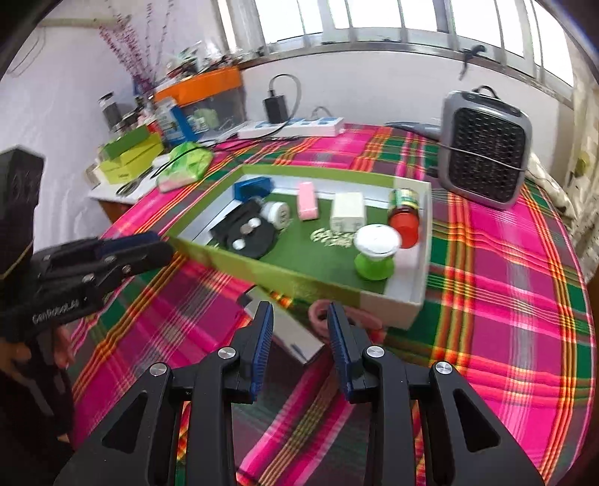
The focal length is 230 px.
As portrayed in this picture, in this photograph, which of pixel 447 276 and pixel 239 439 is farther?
pixel 447 276

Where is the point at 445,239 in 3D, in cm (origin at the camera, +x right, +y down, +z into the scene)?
(14.2, -1.1, 19.0)

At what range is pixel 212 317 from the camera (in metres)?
0.177

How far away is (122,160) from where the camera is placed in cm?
46.5

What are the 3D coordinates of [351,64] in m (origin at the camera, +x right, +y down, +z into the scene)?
(0.143, -0.502, 0.454)

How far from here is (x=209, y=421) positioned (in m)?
0.046

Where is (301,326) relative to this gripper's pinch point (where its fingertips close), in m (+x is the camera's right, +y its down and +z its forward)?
(0.001, 0.014, 0.019)

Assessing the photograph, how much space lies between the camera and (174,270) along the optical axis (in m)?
0.226

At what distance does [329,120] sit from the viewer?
0.437 m

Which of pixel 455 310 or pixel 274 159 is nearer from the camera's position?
pixel 455 310

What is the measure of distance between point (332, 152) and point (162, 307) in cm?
33.7

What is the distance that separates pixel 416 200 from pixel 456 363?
14.8 centimetres

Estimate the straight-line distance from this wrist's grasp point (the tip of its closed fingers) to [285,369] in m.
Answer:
0.045

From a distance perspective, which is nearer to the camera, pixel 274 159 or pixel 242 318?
pixel 242 318

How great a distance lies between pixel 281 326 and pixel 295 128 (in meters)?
0.425

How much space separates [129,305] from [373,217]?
281mm

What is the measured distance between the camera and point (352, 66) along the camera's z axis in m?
0.458

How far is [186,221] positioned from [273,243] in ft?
0.347

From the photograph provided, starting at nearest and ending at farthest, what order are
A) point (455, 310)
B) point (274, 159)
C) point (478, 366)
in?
point (478, 366) → point (455, 310) → point (274, 159)

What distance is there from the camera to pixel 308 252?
20.8 cm

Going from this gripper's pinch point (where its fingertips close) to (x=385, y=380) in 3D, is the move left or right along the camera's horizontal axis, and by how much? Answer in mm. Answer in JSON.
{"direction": "right", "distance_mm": 27}

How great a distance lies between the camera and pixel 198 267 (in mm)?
221

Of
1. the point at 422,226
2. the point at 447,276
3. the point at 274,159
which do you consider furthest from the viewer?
the point at 274,159

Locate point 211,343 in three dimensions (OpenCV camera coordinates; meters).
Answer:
(-0.068, 0.072, 0.160)

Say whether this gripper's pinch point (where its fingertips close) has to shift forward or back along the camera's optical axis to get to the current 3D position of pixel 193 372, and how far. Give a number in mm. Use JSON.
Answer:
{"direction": "back", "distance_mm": 59}

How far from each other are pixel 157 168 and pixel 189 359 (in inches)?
23.36

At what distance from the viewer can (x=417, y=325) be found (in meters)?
0.142
